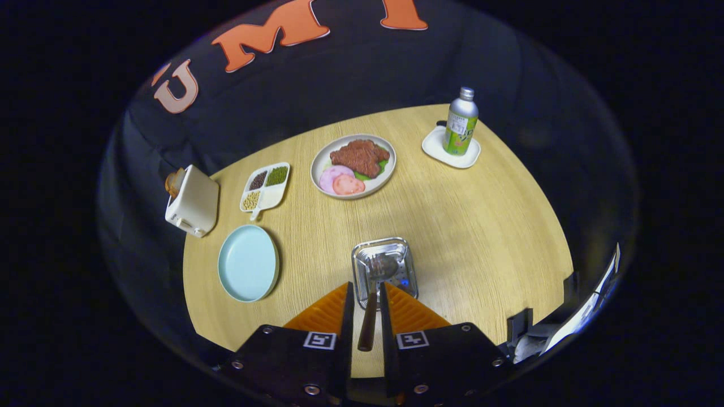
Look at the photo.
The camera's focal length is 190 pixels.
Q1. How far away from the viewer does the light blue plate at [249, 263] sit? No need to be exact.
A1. approximately 36cm

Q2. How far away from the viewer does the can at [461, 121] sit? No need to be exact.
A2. approximately 30cm

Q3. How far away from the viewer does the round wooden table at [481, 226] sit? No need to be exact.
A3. approximately 31cm

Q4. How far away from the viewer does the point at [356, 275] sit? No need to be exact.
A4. approximately 29cm

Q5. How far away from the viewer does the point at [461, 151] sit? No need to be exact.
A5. approximately 38cm

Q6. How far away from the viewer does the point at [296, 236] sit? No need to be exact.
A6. approximately 38cm

